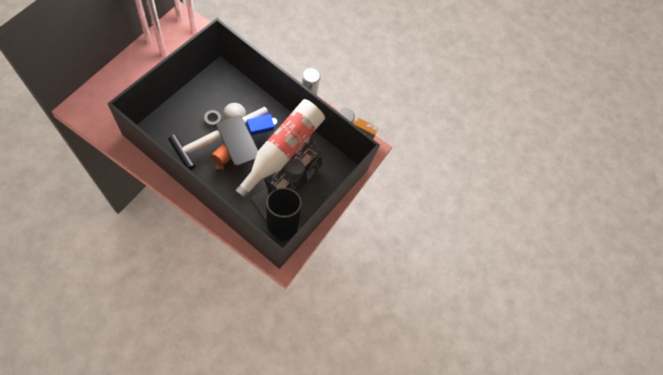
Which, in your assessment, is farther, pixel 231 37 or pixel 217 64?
pixel 217 64

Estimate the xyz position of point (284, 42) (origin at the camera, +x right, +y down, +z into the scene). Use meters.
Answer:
(-0.246, -0.767, 2.738)

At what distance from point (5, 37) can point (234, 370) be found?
1.45 metres

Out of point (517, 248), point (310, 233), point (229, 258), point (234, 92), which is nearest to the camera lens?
point (310, 233)

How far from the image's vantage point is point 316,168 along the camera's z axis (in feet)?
4.86

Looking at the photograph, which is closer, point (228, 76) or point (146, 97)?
point (146, 97)

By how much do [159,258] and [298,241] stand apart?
1095 mm

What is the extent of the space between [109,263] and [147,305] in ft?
0.80

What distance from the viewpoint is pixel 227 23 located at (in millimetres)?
2734

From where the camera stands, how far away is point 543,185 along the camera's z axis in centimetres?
262.2

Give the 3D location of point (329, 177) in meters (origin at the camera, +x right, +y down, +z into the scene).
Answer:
(-0.006, -0.029, 1.527)

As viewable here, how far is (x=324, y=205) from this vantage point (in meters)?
1.31

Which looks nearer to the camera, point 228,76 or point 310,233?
point 310,233

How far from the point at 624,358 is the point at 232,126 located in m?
2.05

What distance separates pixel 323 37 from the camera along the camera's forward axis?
109.63 inches

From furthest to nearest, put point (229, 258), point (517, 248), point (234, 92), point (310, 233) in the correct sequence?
point (517, 248), point (229, 258), point (234, 92), point (310, 233)

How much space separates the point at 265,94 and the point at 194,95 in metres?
0.21

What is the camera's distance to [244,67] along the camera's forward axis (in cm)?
158.5

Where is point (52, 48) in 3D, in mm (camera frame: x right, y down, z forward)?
(-723, -362, 1343)

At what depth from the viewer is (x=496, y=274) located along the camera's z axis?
7.878 ft

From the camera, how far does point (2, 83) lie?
2.42 metres

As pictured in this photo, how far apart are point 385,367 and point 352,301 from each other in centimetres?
30.3

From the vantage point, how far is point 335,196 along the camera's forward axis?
1.35 metres
